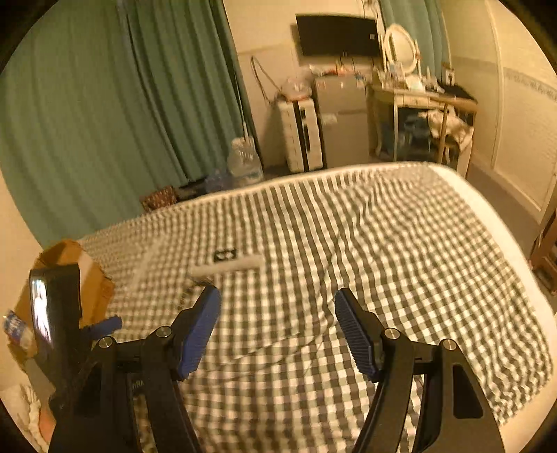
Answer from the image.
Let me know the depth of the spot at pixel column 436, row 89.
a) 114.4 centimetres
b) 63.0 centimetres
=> a
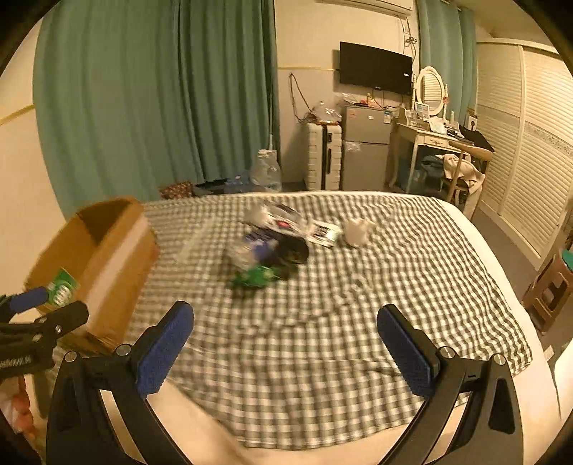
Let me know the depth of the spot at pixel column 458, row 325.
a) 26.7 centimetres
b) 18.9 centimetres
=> a
